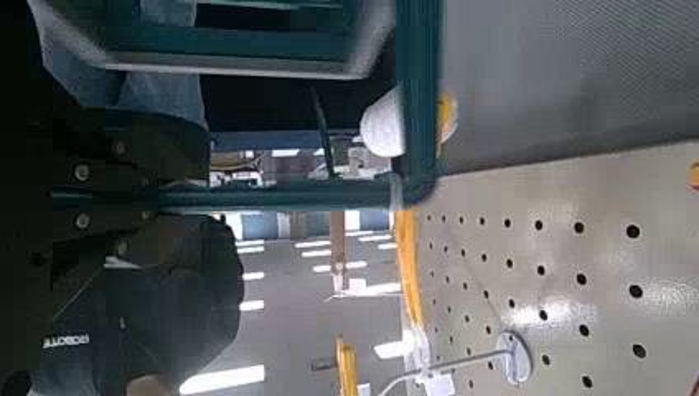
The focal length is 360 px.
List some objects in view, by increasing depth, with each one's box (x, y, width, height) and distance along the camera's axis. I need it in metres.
1. white pegboard: [419, 144, 280, 252], 0.191 m
2. yellow handled tool: [394, 208, 31, 120], 0.225 m
3. white metal hook: [378, 332, 154, 64], 0.252 m
4. yellow handled tool: [336, 335, 22, 61], 0.382 m

